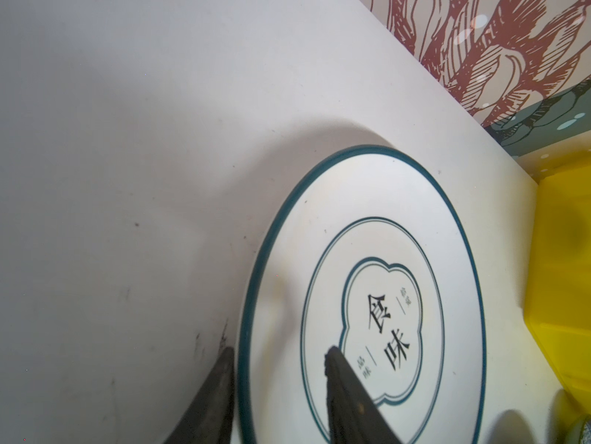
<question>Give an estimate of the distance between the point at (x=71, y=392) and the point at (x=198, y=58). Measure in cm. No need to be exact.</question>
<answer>12</answer>
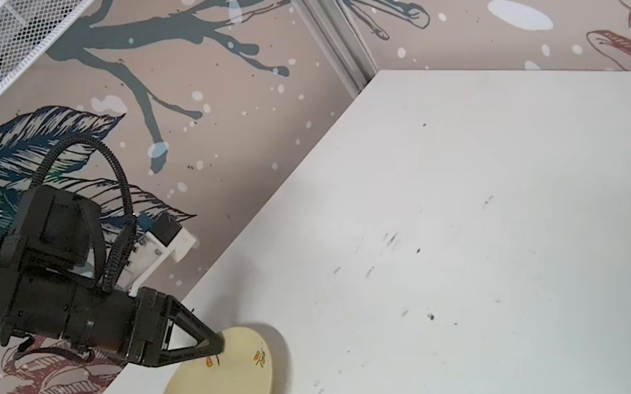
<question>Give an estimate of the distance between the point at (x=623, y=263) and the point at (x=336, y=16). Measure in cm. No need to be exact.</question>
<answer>49</answer>
